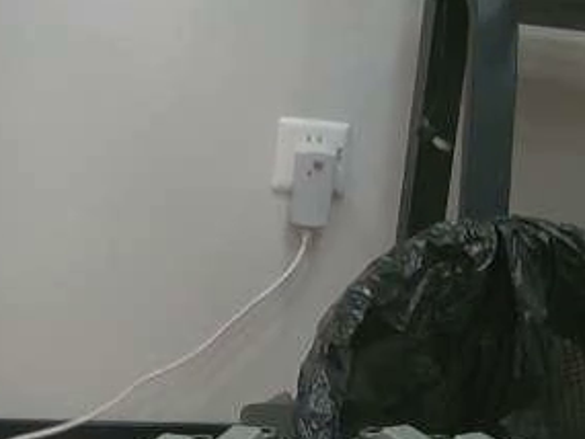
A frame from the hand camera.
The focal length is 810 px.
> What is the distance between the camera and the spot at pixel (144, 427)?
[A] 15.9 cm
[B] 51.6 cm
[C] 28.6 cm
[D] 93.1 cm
[D] 93.1 cm
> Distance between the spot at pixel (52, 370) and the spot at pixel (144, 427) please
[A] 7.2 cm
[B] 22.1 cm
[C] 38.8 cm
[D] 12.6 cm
[D] 12.6 cm
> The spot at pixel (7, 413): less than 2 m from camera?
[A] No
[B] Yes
[B] Yes
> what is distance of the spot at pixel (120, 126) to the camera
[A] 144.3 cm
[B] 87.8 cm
[B] 87.8 cm
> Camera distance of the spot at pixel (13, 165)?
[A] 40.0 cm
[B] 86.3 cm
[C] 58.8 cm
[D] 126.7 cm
[B] 86.3 cm
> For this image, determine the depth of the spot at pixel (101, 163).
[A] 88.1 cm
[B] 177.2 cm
[A] 88.1 cm
